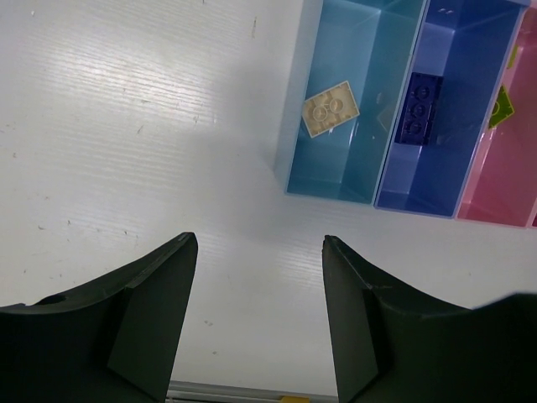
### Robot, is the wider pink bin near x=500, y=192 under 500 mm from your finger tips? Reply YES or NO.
YES

